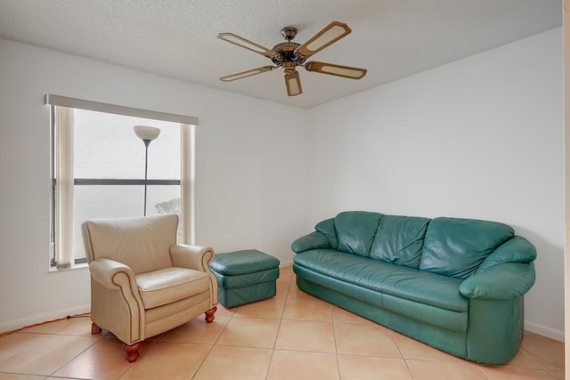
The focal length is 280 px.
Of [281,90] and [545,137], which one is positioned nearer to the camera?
[545,137]

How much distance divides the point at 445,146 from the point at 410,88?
2.62 ft

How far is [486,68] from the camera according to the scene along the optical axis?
257 centimetres

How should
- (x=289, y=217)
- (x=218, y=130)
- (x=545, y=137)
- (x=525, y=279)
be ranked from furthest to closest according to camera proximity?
(x=289, y=217) > (x=218, y=130) > (x=545, y=137) > (x=525, y=279)

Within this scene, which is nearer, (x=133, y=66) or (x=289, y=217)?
(x=133, y=66)

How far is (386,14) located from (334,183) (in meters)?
2.38

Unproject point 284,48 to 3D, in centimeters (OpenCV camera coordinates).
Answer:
(0, -102, 199)

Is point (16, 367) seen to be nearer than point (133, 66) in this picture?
Yes

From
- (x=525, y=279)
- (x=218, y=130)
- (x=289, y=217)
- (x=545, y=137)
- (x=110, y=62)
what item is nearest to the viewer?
(x=525, y=279)

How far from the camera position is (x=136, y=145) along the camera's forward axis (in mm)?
3121

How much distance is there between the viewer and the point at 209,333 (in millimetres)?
2336

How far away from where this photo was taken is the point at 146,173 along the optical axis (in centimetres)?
309

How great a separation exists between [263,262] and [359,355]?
128cm

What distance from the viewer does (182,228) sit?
11.0 feet

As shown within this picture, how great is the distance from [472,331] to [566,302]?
0.86 m

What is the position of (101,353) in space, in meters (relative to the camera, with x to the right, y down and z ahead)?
(-1.34, 1.20, 2.04)

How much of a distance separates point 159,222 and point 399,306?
232 cm

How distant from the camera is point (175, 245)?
278 centimetres

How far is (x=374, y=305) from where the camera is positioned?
8.07 ft

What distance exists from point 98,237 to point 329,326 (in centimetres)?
213

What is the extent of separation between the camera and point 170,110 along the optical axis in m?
3.19

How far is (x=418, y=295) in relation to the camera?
2111mm

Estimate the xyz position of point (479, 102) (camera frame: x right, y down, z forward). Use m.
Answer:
(1.85, -0.83, 2.63)
